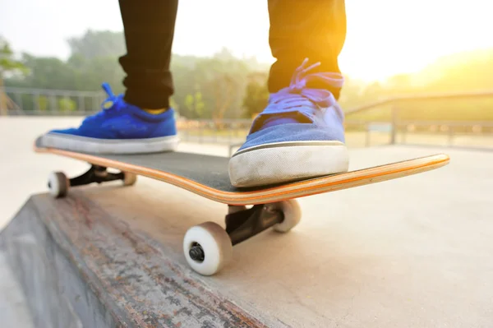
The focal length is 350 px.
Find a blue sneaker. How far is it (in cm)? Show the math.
Position in the image: (117, 131)
Opposite edges: (42, 136), (175, 126)
Size in the image = √((175 − 42)² + (136 − 126)²) = 133 px
Physical size ≈ 30.0 cm
Depth = focal length × physical size ÷ size in the image = 350 × 30.0 ÷ 133 = 78.9 cm
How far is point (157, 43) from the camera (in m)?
0.764
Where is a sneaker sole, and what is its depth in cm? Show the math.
Position in the image: (110, 145)
Opposite edges: (41, 141), (177, 145)
Size in the image = √((177 − 41)² + (145 − 141)²) = 136 px
Physical size ≈ 30.9 cm
Depth = focal length × physical size ÷ size in the image = 350 × 30.9 ÷ 136 = 79.5 cm
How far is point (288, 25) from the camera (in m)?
0.499
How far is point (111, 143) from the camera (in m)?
0.777
